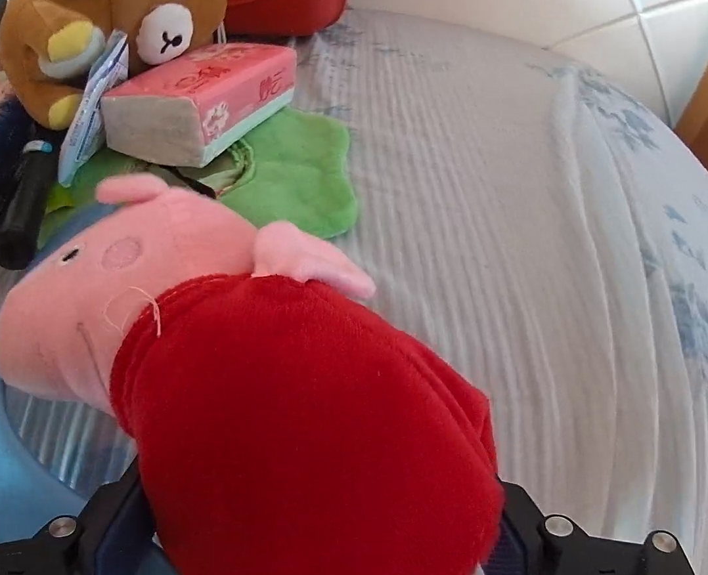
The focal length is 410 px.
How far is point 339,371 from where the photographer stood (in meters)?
0.085

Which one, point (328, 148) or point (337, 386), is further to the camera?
point (328, 148)

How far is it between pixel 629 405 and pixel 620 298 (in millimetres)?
74

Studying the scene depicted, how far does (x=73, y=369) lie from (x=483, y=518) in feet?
0.408

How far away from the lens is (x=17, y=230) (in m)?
0.165

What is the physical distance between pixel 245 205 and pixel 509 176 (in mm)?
192

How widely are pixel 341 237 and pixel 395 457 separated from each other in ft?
0.548

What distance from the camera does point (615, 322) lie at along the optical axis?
0.704 feet

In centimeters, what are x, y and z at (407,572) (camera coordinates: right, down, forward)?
(1.2, 5.4, 6.4)

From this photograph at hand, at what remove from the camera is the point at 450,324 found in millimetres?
206

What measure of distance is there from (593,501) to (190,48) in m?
0.375

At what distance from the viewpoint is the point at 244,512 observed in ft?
0.238

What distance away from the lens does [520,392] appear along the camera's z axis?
7.36 inches

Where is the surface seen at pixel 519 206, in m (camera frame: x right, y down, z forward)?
(0.116, -0.059, 0.265)

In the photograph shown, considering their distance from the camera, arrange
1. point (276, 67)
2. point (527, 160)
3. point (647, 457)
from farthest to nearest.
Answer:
point (527, 160) → point (276, 67) → point (647, 457)

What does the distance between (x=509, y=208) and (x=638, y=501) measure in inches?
7.92

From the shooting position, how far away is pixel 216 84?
0.205 metres

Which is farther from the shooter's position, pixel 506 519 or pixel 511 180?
pixel 511 180

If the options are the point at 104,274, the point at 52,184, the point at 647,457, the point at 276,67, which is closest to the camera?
the point at 104,274

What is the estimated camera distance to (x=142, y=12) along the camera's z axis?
19.3 centimetres

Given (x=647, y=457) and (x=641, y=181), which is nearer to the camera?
(x=647, y=457)

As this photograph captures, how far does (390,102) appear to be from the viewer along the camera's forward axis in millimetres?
328

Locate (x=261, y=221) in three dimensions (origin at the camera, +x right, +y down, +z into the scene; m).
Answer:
(-0.050, -0.037, 0.216)
